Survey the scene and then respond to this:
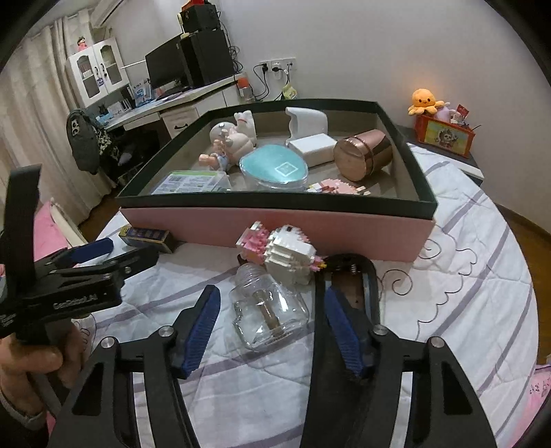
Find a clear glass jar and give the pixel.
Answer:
(269,315)

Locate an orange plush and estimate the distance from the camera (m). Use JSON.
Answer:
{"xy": [426, 100], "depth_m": 0.659}

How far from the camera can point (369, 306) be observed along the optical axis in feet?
0.387

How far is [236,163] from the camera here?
0.248m

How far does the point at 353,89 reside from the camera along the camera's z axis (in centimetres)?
94.4

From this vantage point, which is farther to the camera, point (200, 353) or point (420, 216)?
point (420, 216)

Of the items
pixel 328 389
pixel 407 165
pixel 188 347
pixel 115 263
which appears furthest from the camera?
pixel 407 165

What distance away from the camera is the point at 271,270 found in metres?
0.135

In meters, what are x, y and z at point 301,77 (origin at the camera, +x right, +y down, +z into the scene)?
(0.182, -0.958, 1.016)

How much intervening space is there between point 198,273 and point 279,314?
3.15 inches

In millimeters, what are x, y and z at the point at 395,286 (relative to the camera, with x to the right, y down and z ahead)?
(89, 36, 131)

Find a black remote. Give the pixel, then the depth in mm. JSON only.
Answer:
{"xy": [358, 282], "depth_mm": 131}

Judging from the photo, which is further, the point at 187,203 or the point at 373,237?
the point at 187,203

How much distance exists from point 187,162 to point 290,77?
118.0 centimetres

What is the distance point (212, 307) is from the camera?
0.326 ft

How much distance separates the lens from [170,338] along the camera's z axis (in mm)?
67

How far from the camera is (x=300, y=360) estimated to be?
0.114 meters

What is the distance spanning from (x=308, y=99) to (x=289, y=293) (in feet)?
0.896

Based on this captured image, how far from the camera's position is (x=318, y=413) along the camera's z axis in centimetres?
8.4

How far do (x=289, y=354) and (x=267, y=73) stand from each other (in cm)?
145.3
